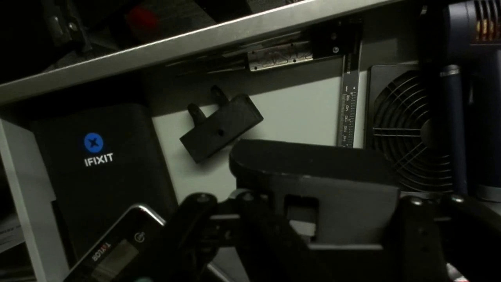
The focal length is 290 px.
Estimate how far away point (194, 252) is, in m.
0.100
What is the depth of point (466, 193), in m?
0.251
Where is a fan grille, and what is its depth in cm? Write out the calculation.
Pixel: (406, 139)
Endpoints: (387, 85), (425, 191)
Apparent size = sqrt((425 - 387)^2 + (191 - 85)^2) = 113 px
Actual size: about 10.8 cm
Depth = focal length * actual size / apparent size = 290 * 10.8 / 113 = 27.7 cm
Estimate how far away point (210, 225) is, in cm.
11.1
